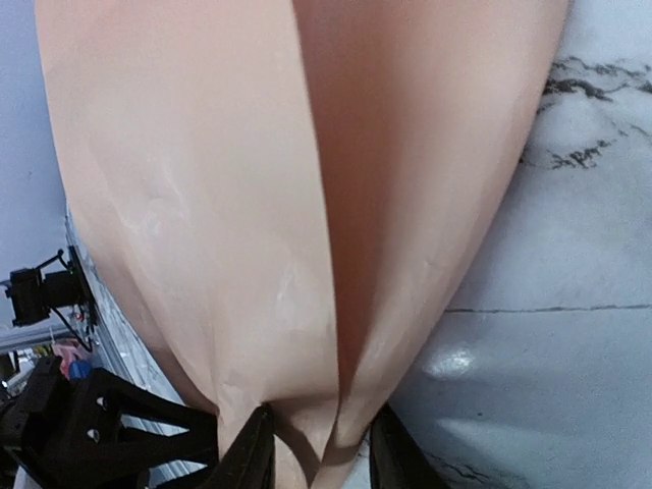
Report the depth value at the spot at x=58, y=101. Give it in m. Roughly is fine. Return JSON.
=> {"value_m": 0.13}
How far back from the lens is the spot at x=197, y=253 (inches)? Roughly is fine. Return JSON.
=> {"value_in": 4}
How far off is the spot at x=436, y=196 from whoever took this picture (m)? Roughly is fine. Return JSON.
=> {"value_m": 0.07}
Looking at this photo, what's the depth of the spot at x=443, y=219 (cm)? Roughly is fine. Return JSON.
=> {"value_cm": 7}
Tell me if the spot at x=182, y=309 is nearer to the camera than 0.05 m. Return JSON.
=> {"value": false}
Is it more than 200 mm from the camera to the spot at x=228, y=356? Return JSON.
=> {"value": false}
